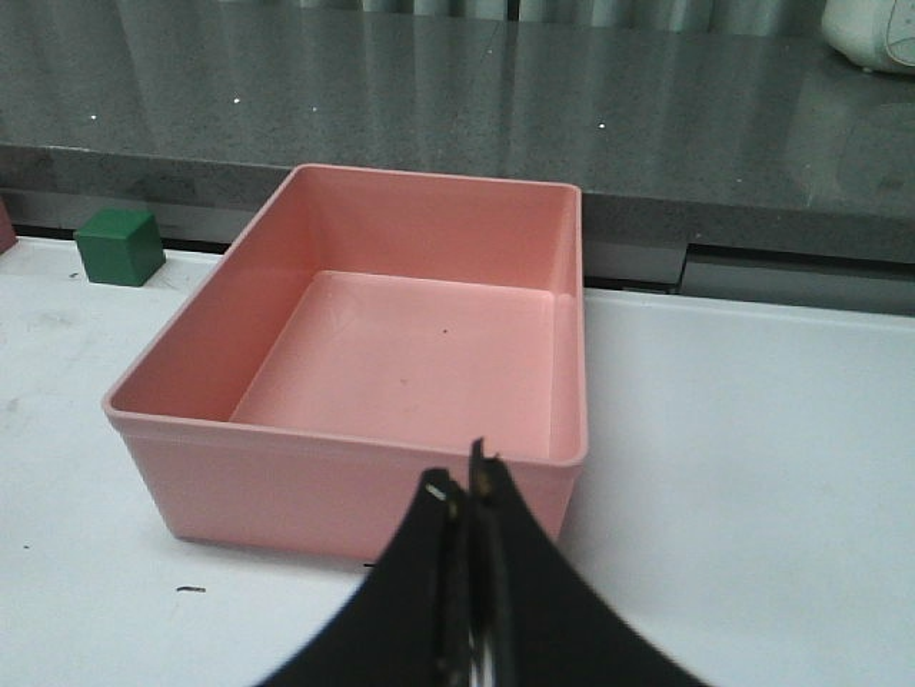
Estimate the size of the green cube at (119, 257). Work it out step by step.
Real size ≈ 6.6 cm
Opposite edges: (119, 209), (119, 284)
Apparent size = 284 − 209 = 75 px
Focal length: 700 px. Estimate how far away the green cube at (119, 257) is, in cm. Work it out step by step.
Depth = focal length × real size / apparent size = 700 × 6.6 / 75 = 61.6 cm
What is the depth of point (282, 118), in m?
0.714
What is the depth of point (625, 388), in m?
0.527
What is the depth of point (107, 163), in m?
0.631
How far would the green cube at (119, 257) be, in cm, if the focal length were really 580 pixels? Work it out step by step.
Depth = focal length × real size / apparent size = 580 × 6.6 / 75 = 51.0 cm
